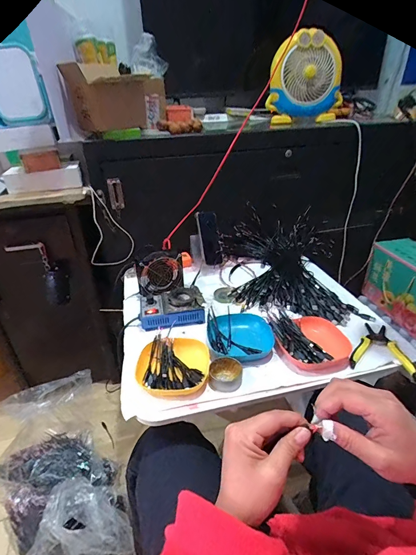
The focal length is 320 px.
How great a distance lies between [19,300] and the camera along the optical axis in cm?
97.3

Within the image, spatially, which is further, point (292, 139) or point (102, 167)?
point (292, 139)

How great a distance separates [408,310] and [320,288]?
0.53 metres

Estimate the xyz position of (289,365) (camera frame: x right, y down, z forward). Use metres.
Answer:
(0.163, 0.175, 0.640)

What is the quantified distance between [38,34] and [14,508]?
4.213ft

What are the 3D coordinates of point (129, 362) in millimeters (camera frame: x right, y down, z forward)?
(-159, 171, 646)

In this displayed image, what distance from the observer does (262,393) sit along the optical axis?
1.935ft

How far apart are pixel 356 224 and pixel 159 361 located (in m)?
1.00

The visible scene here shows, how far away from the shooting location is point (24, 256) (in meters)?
0.90

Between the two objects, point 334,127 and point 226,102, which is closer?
point 334,127

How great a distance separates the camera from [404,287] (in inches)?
45.53

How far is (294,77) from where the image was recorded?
1003mm

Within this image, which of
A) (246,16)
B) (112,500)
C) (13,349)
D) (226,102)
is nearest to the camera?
(112,500)

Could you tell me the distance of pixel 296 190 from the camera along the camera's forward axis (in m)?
1.11

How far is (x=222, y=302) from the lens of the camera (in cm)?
82.8

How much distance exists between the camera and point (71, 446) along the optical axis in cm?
96.1

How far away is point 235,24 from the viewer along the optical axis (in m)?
1.00

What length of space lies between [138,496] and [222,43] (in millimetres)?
1271

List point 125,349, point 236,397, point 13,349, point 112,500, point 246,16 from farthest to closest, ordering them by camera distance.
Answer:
point 13,349 > point 246,16 > point 112,500 > point 125,349 > point 236,397

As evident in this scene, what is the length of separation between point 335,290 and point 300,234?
1.009ft

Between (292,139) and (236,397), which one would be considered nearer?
(236,397)

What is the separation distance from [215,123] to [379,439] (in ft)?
3.79

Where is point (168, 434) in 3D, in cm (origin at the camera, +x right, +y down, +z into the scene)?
(-7.2, 28.8, 58.8)
